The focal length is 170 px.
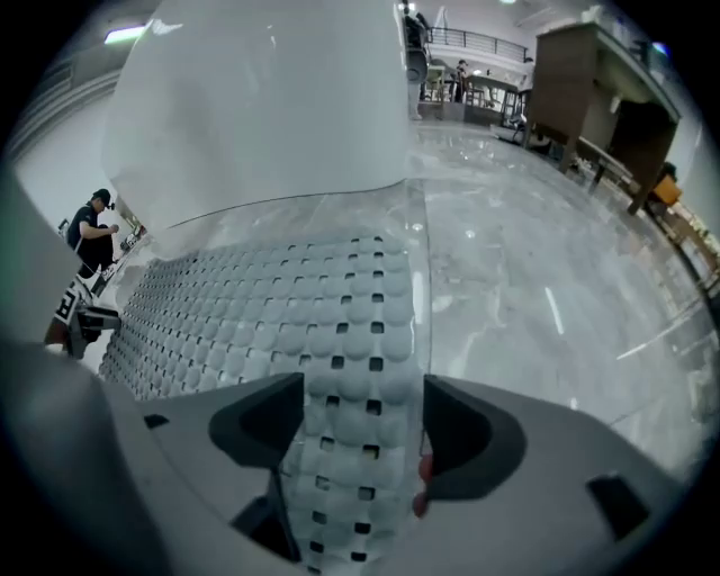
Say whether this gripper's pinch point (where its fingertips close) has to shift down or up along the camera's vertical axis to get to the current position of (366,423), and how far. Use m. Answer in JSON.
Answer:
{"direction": "down", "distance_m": 0.040}

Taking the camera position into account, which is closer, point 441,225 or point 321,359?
point 321,359

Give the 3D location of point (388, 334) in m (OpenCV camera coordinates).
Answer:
(0.017, 0.030, 0.111)

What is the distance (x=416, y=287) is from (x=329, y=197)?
23.8 cm

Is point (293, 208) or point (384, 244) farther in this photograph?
point (293, 208)

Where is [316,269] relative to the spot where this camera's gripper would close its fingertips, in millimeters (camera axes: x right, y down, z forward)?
(-44, -76, 77)

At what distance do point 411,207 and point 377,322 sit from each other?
0.668ft

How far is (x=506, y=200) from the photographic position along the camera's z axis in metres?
0.237

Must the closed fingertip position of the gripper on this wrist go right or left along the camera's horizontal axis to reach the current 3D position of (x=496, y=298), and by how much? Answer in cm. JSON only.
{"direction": "right", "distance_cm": 13.7}

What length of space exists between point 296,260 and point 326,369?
14.2 centimetres

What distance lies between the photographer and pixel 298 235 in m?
0.229

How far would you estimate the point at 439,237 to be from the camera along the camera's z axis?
194mm

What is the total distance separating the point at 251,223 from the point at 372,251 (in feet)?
0.837

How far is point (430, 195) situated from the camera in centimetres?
25.6

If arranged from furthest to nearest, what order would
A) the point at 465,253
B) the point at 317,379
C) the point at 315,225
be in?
the point at 315,225 → the point at 465,253 → the point at 317,379

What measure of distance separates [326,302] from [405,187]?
25.9 cm

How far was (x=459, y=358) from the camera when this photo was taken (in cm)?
11.9

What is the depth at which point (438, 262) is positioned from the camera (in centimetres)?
17.3

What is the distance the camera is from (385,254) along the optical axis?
180 millimetres

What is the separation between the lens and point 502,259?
0.165m

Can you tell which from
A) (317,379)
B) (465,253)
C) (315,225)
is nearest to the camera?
(317,379)

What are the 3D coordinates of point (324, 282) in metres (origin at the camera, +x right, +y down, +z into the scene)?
(-0.039, -0.007, 0.170)

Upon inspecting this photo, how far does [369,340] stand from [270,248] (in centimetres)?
20.1

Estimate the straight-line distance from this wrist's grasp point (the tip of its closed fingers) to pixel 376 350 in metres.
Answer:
0.022

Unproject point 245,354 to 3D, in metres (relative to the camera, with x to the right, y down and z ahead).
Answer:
(-0.109, 0.061, 0.135)

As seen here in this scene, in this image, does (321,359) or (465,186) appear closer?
(321,359)

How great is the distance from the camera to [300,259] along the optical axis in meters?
0.198
